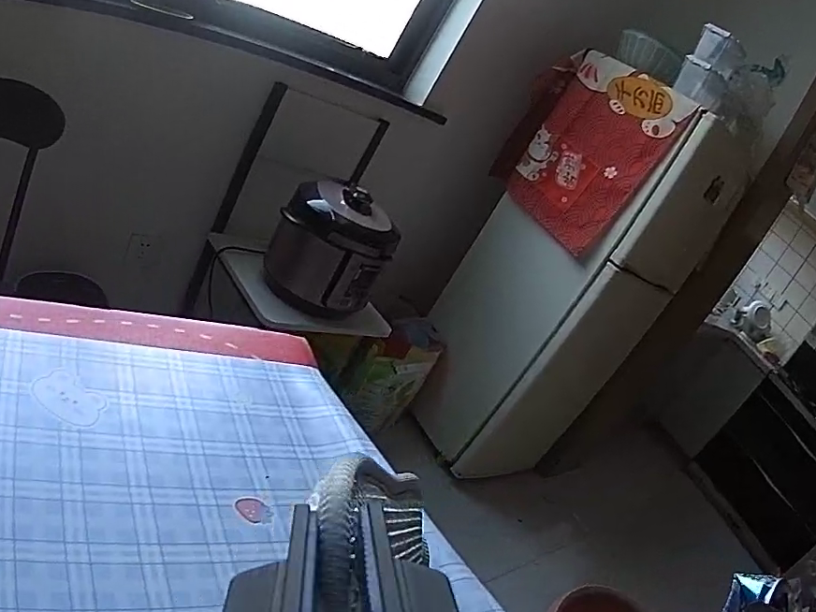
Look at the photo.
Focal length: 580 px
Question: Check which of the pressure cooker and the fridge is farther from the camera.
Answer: fridge

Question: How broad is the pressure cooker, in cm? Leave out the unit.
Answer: 26

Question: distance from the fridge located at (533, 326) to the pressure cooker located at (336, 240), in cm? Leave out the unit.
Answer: 71

